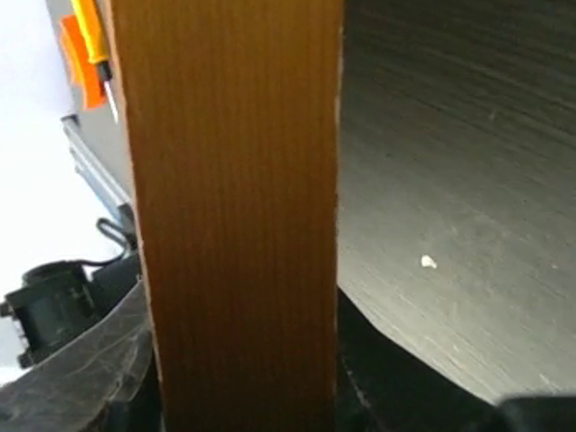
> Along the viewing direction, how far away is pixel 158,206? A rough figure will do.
about 8 centimeters
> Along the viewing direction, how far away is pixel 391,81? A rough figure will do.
about 27 centimeters
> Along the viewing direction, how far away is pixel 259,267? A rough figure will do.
about 8 centimeters
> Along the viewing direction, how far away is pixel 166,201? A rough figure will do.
about 8 centimeters
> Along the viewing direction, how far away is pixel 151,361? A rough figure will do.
about 9 centimeters
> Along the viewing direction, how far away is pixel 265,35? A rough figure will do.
about 7 centimeters
